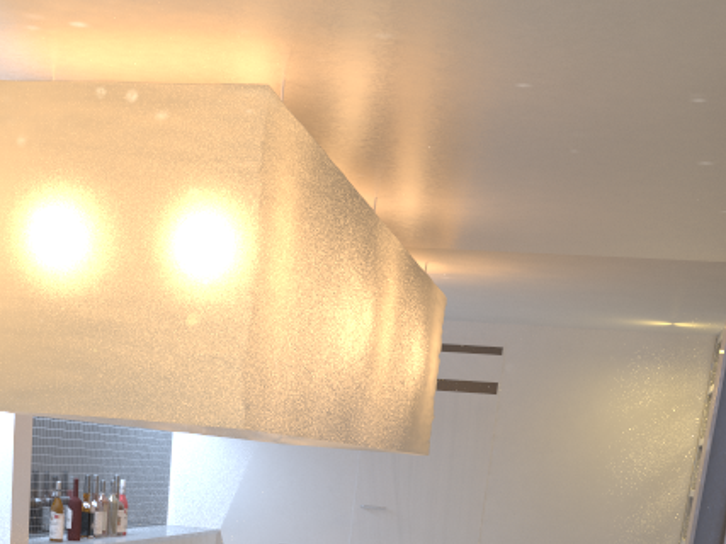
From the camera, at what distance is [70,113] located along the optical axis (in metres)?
2.11

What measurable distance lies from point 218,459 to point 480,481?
1.02m

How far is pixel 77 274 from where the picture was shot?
6.85ft

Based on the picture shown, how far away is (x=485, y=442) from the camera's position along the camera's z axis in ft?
18.2

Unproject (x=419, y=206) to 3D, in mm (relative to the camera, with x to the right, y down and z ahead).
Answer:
(113, -117, 3289)

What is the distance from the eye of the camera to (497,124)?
8.28 ft

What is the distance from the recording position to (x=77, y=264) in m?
2.09

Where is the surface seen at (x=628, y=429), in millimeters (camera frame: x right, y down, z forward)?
(967, 543, 5475)

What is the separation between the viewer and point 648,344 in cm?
551

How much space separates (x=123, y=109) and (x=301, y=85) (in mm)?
340

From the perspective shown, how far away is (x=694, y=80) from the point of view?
2204 mm

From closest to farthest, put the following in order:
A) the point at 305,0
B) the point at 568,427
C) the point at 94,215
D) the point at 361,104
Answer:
the point at 305,0, the point at 94,215, the point at 361,104, the point at 568,427

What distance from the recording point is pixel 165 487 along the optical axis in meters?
5.66

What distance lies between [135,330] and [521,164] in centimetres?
96

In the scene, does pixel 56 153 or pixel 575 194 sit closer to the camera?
pixel 56 153

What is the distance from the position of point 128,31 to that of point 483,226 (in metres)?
1.49

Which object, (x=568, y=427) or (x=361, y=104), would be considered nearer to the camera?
(x=361, y=104)

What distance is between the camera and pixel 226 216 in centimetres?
206

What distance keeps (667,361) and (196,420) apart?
3690 millimetres

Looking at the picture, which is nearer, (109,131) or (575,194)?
(109,131)

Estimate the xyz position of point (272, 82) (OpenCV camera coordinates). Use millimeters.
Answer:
(-136, -250, 2348)

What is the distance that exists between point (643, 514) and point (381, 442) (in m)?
2.37

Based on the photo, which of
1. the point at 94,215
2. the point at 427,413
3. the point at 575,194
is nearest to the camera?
the point at 94,215
